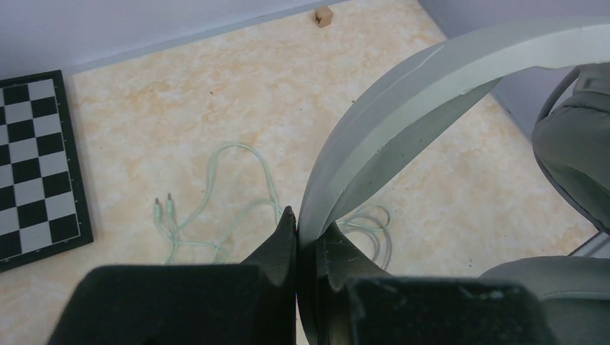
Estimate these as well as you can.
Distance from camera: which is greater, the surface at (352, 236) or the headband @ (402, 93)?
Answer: The surface at (352, 236) is the farther one.
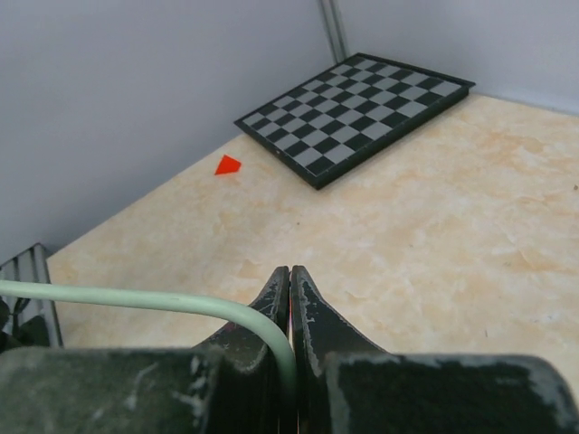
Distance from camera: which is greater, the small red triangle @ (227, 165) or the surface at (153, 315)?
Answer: The small red triangle @ (227, 165) is the farther one.
